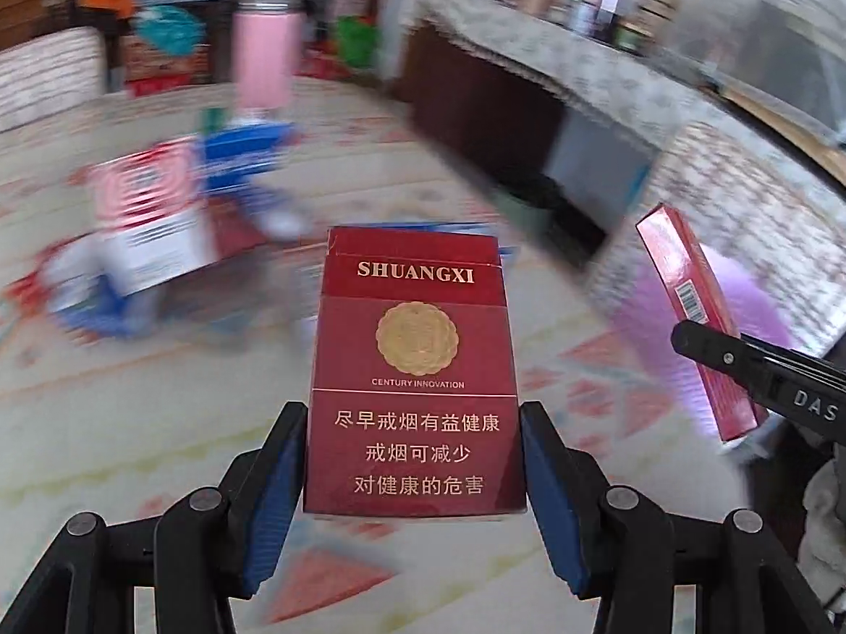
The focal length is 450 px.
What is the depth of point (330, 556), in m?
0.188
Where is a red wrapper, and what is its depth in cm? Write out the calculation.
Pixel: (415, 388)
Endpoints: (313, 369), (514, 380)
Size in pixels = sqrt((514 - 313)^2 + (380 - 369)^2) = 201 px
Physical size: about 5.4 cm
Distance = focal length * physical size / size in pixels = 450 * 5.4 / 201 = 12.1 cm
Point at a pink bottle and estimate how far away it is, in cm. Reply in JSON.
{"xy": [265, 45], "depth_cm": 43.7}
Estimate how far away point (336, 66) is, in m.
2.675
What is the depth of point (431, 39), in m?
1.522
